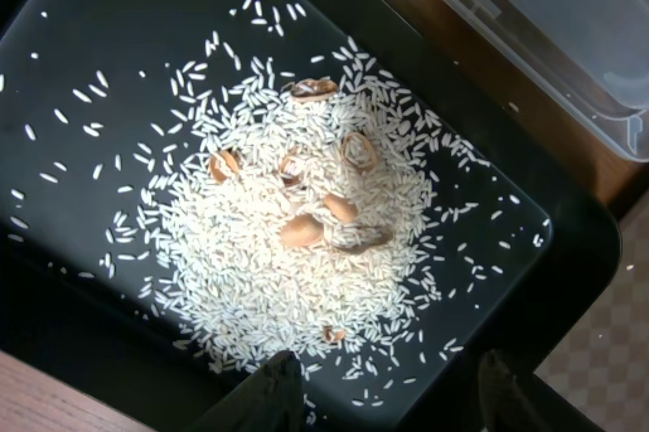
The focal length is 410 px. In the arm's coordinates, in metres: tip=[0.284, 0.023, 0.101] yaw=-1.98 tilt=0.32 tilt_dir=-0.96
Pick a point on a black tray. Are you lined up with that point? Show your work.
Black tray: at (63, 323)
Where the gripper would land: (349, 258)
Offset right in the picture ≈ -0.121 m
Offset up in the picture ≈ -0.021 m
Picture right, in the arm's axes = (cos(yaw), sin(yaw)) = (cos(-1.98), sin(-1.98)) = (-0.398, -0.917)
Picture up, in the arm's axes = (-sin(yaw), cos(yaw)) = (0.917, -0.398)
Move = offset right × picture right + offset up × picture up = -0.121 × (-0.398, -0.917) + (-0.021) × (0.917, -0.398) = (0.029, 0.119) m
Target = tip + move = (0.284, 0.023) + (0.029, 0.119) = (0.313, 0.142) m
Distance to move = √(0.029² + 0.119²) = 0.122 m
Lined up (within 0.02 m)? 0.122 ≥ 0.02, so no
